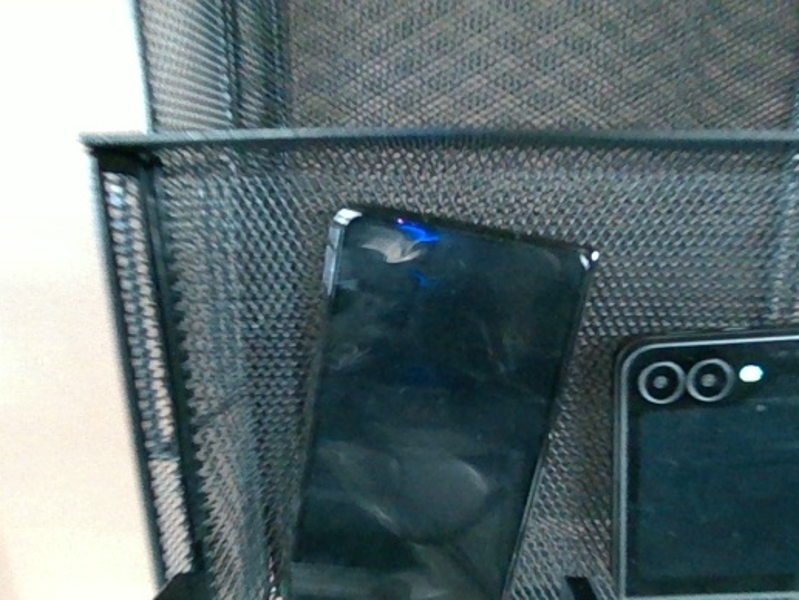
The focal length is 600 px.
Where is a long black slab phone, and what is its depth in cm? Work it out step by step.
Location: (425, 495)
Opposite edges: (308, 441), (532, 478)
Size in pixels = √((532 − 308)² + (478 − 441)²) = 227 px
Actual size ≈ 6.8 cm
Depth = focal length × actual size ÷ size in pixels = 600 × 6.8 ÷ 227 = 18.0 cm
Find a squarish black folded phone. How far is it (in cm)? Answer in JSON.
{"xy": [747, 466], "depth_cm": 17.1}
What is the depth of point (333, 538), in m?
0.188
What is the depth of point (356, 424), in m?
0.176
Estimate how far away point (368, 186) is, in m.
0.178
